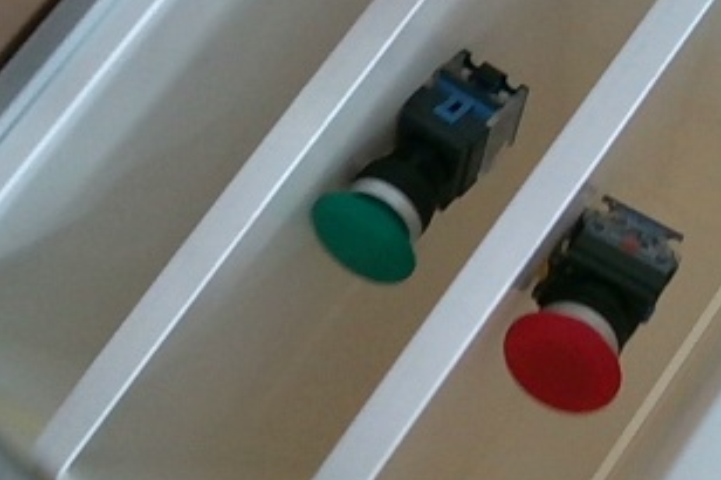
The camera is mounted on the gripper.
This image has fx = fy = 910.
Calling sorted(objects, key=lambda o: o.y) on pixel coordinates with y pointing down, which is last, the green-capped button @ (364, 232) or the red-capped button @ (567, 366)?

the red-capped button

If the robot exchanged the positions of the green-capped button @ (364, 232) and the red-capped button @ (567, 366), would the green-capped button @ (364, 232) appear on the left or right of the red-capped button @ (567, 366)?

right

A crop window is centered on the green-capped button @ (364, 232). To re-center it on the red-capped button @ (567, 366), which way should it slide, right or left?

right

